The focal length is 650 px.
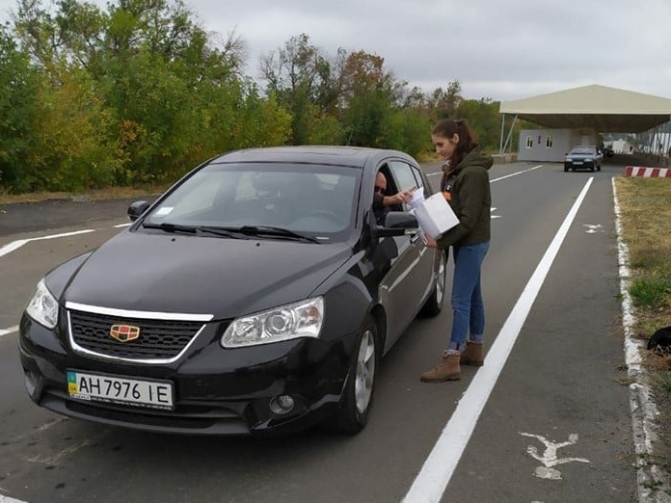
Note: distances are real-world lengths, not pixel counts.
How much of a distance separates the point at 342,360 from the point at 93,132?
14931mm

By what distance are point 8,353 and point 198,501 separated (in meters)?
2.80

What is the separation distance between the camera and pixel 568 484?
3.32m

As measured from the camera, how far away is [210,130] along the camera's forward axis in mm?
20521

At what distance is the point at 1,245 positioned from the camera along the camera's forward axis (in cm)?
951

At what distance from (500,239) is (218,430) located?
357 inches

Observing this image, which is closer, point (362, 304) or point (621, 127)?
point (362, 304)

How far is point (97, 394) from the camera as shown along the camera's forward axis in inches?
125

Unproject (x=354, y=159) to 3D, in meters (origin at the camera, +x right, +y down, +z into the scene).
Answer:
(0.14, -0.68, 4.86)

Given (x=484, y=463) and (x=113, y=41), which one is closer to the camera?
(x=484, y=463)

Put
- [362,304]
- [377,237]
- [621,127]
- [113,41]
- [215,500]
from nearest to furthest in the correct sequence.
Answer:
[215,500] → [362,304] → [377,237] → [113,41] → [621,127]

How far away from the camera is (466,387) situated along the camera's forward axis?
4.60 meters

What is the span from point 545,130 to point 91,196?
52.0m

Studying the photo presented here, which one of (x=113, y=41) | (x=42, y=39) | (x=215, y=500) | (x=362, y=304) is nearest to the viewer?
(x=215, y=500)

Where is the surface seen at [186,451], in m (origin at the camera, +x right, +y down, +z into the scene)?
(-0.81, 1.08, 3.53)

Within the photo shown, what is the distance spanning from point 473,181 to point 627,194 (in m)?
18.9

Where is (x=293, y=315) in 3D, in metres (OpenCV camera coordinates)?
(-0.21, 0.32, 3.28)

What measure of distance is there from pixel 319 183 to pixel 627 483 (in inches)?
104

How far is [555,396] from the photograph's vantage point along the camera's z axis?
14.7 ft

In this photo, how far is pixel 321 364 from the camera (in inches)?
129

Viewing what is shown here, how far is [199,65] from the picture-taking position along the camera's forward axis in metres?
31.4

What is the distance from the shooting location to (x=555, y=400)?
4416 mm
